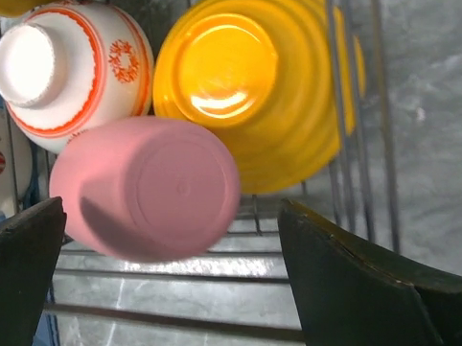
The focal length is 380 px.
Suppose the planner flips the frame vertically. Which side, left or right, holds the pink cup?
left
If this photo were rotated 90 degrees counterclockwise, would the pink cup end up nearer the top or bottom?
bottom
